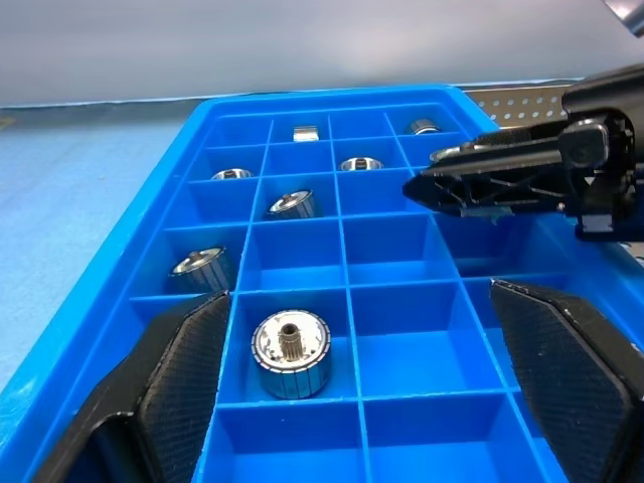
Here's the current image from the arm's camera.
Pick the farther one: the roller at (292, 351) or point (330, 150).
Point (330, 150).
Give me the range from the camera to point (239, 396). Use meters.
Approx. 0.172 meters.
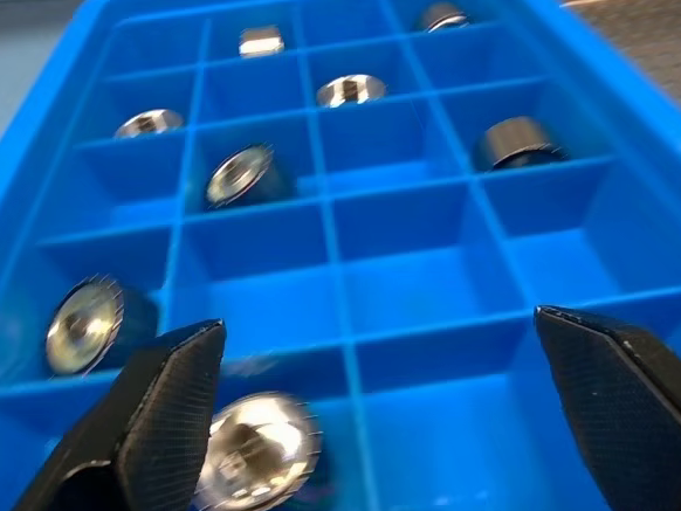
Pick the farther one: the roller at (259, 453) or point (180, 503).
The roller at (259, 453).
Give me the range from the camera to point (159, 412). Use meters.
Approx. 0.068 meters.
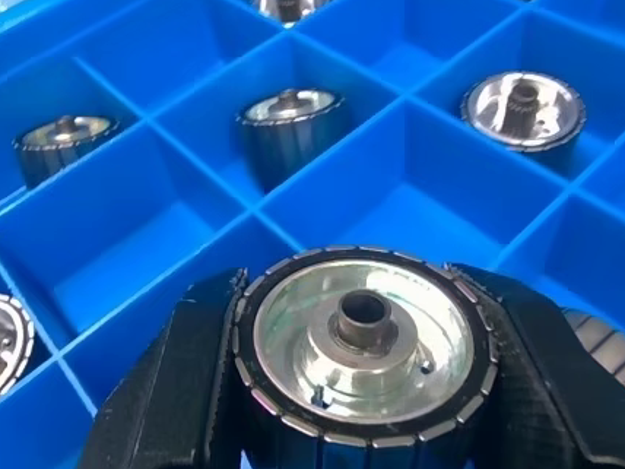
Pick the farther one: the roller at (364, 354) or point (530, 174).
Point (530, 174).
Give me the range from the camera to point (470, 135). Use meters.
Approx. 0.157 meters.
